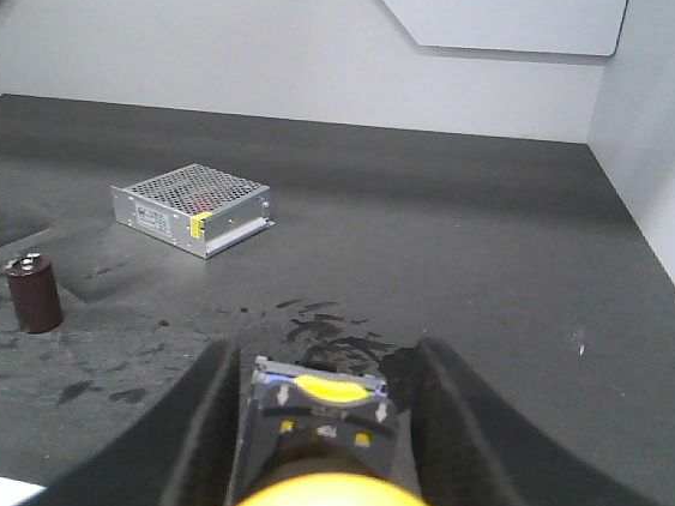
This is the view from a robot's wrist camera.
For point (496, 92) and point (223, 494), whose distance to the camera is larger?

point (496, 92)

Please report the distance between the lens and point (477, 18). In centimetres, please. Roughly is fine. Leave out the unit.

82

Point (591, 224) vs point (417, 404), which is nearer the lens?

point (417, 404)

